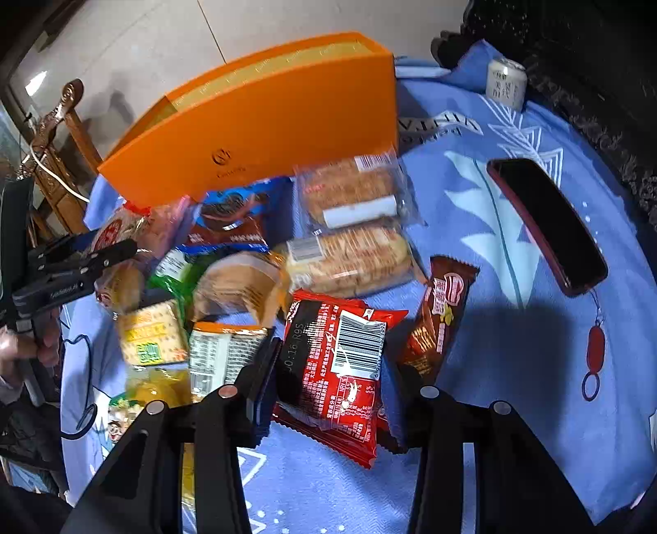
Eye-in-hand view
[request] Distance from camera: which is greater, point [442, 186] or point [255, 105]?
[reply] point [442, 186]
[request] Distance from camera: which is greater, point [468, 162] or point [365, 295]?
[reply] point [468, 162]
[request] Distance from camera: which is greater, point [446, 142] or point [520, 178]?
[reply] point [446, 142]
[request] How far away from the viewer does point [288, 339] sit (m)?
[reply] 0.11
